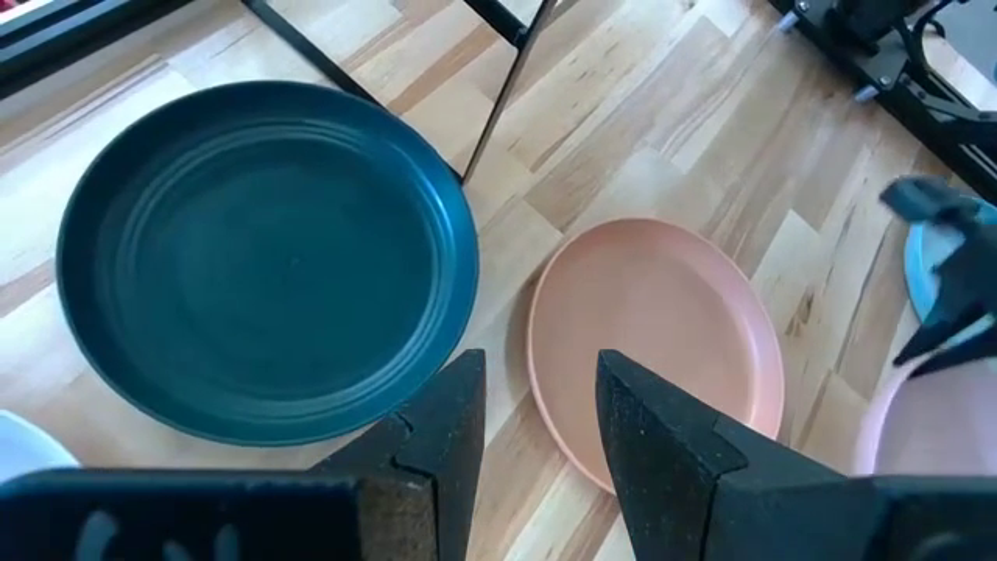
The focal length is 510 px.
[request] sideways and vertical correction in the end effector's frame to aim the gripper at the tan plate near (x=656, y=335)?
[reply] To line the gripper up with the tan plate near (x=656, y=335) in its own frame, it should move 9.5 centimeters to the right and 9.6 centimeters down.
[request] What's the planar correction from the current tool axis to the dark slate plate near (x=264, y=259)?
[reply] It's 14.1 centimeters to the left and 2.5 centimeters down in the gripper's frame.
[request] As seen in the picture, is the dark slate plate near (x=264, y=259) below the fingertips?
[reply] No.
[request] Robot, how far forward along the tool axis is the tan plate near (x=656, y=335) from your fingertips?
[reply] 21.8 centimeters.
